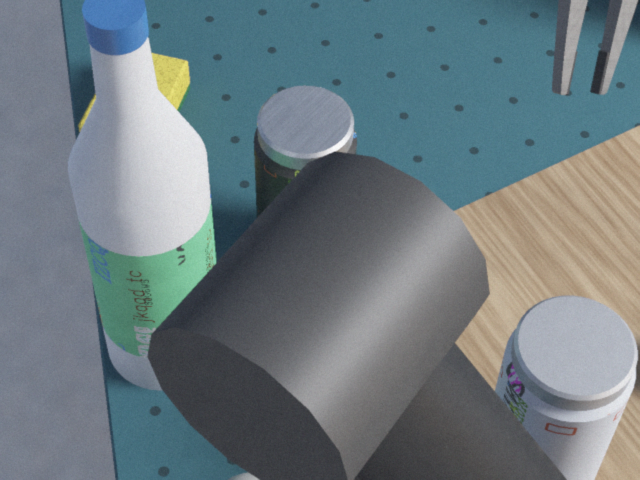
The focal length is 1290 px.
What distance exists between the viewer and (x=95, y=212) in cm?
69.0

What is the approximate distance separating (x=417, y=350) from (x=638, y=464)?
47.5cm

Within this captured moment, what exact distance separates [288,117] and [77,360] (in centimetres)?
83.0

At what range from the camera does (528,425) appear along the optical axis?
27.41 inches

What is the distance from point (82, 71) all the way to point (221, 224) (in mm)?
186

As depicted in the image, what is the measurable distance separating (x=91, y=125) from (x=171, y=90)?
0.28 meters

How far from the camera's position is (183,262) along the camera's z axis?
0.73 m

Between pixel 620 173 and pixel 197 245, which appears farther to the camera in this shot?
pixel 620 173

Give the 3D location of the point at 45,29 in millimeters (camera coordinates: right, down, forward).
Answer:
(-398, -305, 1867)

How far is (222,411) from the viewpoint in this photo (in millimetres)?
387

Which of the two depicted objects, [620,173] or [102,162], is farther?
[620,173]

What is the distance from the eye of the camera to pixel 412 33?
40.53 inches

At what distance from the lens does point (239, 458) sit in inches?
15.96

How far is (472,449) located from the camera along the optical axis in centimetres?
41.6

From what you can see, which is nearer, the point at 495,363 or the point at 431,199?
the point at 431,199

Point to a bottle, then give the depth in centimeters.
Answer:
(137,190), 67.6 centimeters

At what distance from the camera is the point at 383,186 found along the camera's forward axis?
1.267ft

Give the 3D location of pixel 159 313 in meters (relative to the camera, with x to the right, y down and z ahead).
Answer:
(-0.095, 0.043, 0.761)
